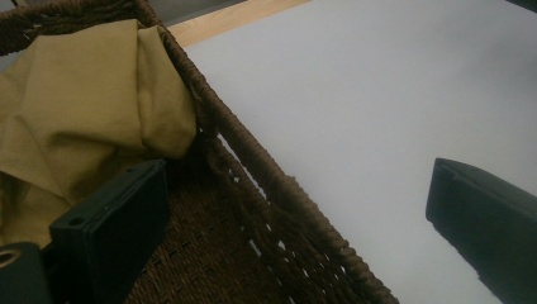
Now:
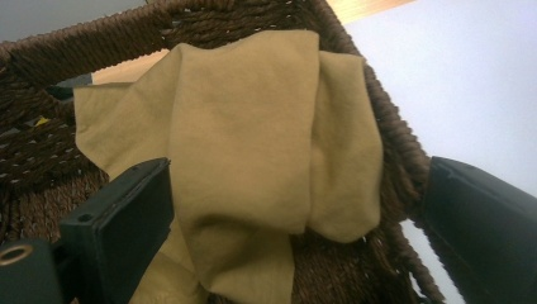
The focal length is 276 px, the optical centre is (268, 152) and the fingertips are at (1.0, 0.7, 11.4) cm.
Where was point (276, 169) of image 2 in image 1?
[109, 100]
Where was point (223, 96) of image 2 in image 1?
[67, 60]
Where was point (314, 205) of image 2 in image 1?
[145, 125]
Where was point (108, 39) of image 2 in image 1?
out of view
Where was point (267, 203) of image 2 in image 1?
[103, 121]
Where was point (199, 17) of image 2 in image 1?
[56, 21]
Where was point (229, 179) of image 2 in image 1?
[73, 108]
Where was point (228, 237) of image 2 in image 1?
[81, 154]
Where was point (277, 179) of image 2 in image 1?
[110, 106]
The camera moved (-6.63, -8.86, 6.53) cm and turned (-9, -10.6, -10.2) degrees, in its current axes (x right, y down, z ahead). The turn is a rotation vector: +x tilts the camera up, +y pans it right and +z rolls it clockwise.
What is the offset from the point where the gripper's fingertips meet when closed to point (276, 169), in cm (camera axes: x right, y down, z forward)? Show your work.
In image 1: (109, 100)
Lens distortion: small
Without the rotation = (109, 100) rotated by (9, 10.6, 10.2) degrees = (180, 37)
Disparity in y = 37 - 169 = -132 px
Pixels from centre = 37 - 152 = -115 px
Depth = (focal length × move down - pixels from centre × move ahead) / disparity = (276 × (-8.86) - (-115) × 6.53) / (-132) = (-2445.36 - (-750.95)) / (-132) = -1694.41 / (-132) = 12.8 cm
Right of the camera = (x - centre x) × depth / focal length = (276 - 268) × 12.8 / 276 = 0.4 cm
Down from the camera = (y - centre y) × depth / focal length = (169 - 152) × 12.8 / 276 = 0.8 cm
Offset = (right, down, depth) - fingertips = (0.4, 0.8, 12.8) - (1.0, 0.7, 11.4) = (-0.6, 0.1, 1.4) cm
If I closed now, would that point be between the fingertips? maybe
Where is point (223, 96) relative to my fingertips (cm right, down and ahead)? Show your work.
In image 1: (67, 60)
Lens distortion: small
Without the rotation = (67, 60) rotated by (9, 10.6, 10.2) degrees = (147, -8)
Disparity in y = -8 - 96 = -104 px
Pixels from centre = -8 - 152 = -160 px
Depth = (focal length × move down - pixels from centre × move ahead) / disparity = (276 × (-8.86) - (-160) × 6.53) / (-104) = (-2445.36 - (-1044.8)) / (-104) = -1400.56 / (-104) = 13.5 cm
Right of the camera = (x - centre x) × depth / focal length = (223 - 268) × 13.5 / 276 = -2.2 cm
Down from the camera = (y - centre y) × depth / focal length = (96 - 152) × 13.5 / 276 = -2.7 cm
Offset = (right, down, depth) - fingertips = (-2.2, -2.7, 13.5) - (1.0, 0.7, 11.4) = (-3.2, -3.4, 2.1) cm
If I closed now, would that point be between the fingertips? no
